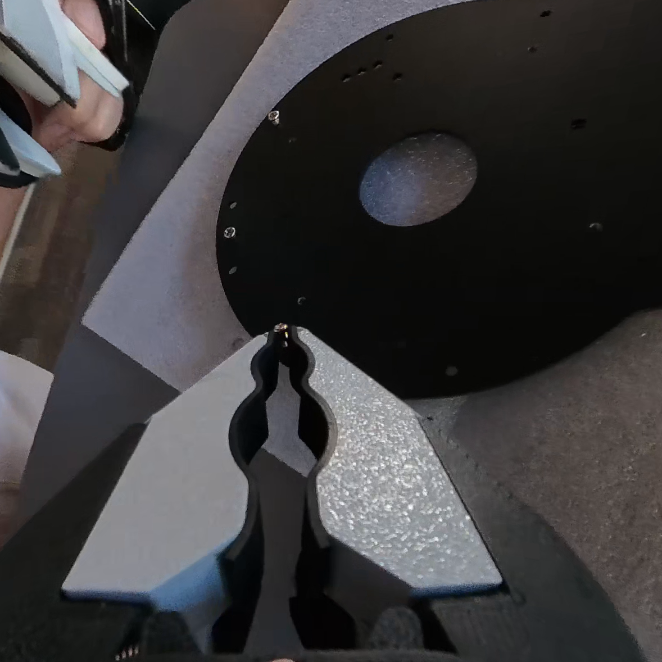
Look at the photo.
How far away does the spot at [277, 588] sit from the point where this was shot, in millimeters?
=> 133
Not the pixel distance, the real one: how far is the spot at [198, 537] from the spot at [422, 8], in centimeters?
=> 23.0
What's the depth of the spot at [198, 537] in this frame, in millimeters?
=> 67
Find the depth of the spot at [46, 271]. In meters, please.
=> 2.027
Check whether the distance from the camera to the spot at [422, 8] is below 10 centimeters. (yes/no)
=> no
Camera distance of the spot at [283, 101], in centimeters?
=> 20.7
